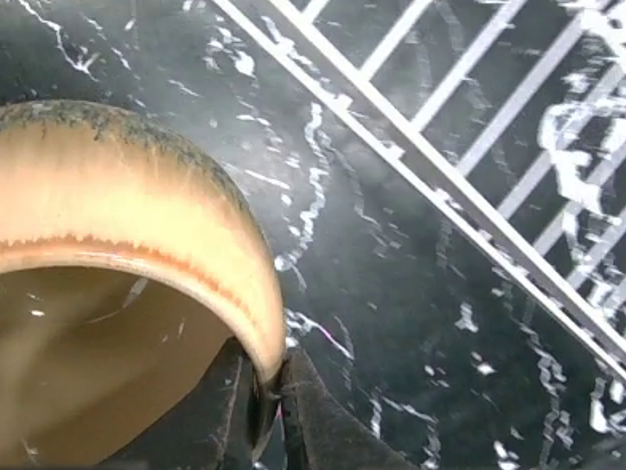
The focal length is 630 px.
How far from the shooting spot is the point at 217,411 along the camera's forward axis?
0.10 metres

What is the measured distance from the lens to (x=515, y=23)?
0.27 metres

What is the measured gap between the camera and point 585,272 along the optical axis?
1.076ft

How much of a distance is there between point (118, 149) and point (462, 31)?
0.618ft

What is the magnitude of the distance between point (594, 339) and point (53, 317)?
29.1cm

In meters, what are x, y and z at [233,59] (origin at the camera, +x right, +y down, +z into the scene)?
(-0.029, -0.064, 0.232)

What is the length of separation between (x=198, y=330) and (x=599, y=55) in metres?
0.23

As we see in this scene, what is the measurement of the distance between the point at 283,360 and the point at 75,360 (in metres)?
0.07

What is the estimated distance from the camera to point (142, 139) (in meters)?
0.12

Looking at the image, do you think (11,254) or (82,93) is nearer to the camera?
(11,254)

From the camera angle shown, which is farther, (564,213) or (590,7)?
(564,213)

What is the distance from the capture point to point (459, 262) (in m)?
0.30

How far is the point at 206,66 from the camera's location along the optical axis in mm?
229

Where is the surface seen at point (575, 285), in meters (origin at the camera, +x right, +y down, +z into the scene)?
(0.135, 0.026, 0.329)

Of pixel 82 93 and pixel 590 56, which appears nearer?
pixel 82 93

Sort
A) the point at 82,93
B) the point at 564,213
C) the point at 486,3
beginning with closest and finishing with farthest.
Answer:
the point at 82,93
the point at 486,3
the point at 564,213

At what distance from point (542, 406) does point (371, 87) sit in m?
0.21

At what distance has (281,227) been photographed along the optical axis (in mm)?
259

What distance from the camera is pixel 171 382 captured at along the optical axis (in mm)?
161

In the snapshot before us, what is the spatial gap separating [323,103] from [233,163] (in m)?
0.04

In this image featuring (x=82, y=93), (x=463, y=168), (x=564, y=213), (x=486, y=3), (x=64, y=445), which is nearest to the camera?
(x=64, y=445)

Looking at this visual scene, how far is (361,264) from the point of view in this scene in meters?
0.28

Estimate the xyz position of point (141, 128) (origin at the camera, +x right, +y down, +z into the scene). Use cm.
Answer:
(-3.4, -2.1, 12.3)
